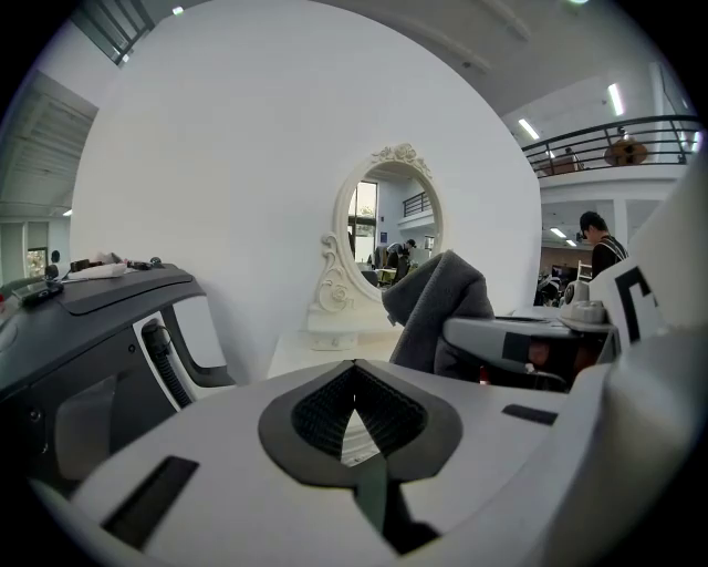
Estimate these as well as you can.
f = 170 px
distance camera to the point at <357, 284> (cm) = 66.3
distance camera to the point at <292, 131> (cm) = 53.1
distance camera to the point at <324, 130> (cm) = 55.7
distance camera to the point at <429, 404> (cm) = 5.6
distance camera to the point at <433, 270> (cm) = 15.3
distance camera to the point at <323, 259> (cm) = 66.5
